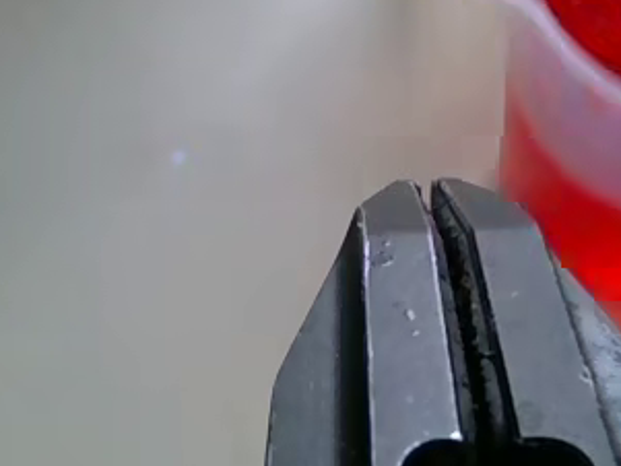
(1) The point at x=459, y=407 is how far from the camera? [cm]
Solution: 6.2
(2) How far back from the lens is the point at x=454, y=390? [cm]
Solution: 6.3
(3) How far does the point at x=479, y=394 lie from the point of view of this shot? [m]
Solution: 0.065
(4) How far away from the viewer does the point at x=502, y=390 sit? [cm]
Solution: 6.3
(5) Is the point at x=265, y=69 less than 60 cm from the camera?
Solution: Yes.
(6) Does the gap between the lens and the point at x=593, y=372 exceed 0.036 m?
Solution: Yes.
